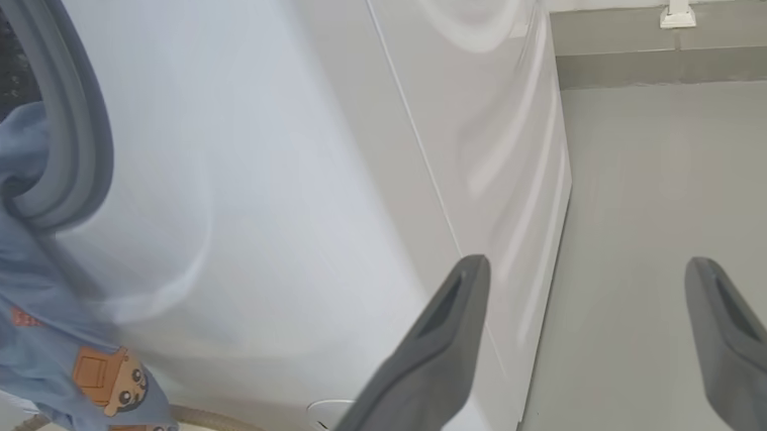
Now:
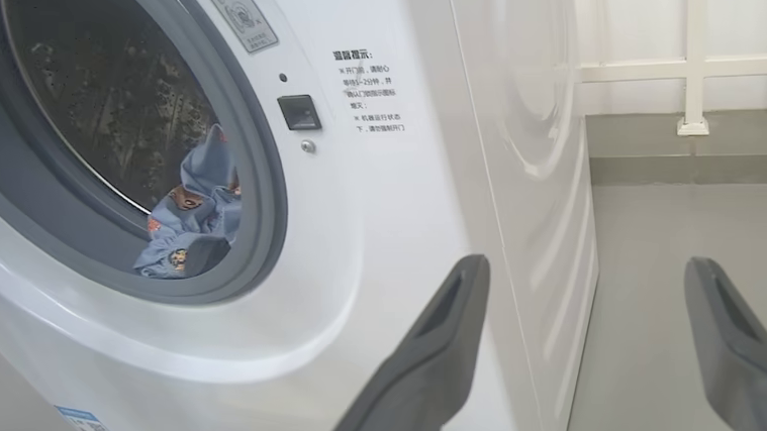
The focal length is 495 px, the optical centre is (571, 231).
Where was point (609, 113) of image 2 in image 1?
[582, 8]
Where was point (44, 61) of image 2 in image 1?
out of view
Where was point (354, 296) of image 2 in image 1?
[210, 207]
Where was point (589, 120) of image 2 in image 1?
[556, 15]
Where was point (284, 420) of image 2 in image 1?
[183, 366]
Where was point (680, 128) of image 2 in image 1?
[663, 20]
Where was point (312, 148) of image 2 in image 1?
out of view
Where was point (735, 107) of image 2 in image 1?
out of view
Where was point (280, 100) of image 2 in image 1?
out of view
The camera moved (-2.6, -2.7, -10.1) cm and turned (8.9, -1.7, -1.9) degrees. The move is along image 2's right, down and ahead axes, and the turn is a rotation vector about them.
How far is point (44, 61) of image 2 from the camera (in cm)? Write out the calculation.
Same point in image 1: out of view, so can't triangulate
Estimated depth ≈ 47.5 cm
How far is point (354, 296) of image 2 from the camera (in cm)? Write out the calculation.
Same point in image 1: (210, 207)
Lens distortion: small
With the camera's turn undone = (210, 207) rotated by (-8.9, 1.7, 1.9) degrees = (231, 272)
Disparity in x = 231 - 354 = -123 px
Pixels from centre = 231 - 571 = -340 px
Depth = (focal length * move right - pixels from centre * move ahead) / disparity = (495 * (-2.6) - (-340) * (-10.1)) / (-123) = (-1287 - 3434) / (-123) = -4721 / (-123) = 38.4 cm
